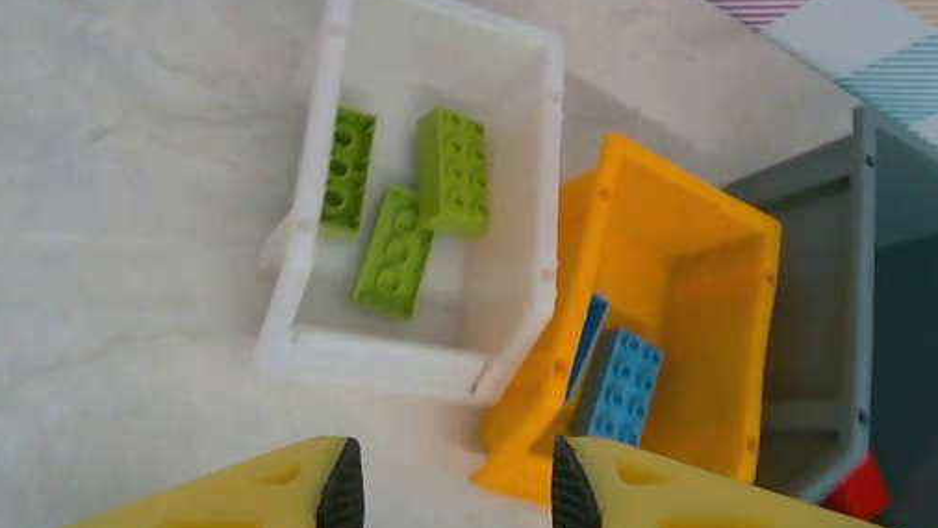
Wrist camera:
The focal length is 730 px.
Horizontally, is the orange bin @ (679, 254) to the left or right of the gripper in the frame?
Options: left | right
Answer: right
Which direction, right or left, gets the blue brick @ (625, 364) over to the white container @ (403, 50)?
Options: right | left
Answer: left
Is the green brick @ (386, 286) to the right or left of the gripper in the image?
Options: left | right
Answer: left
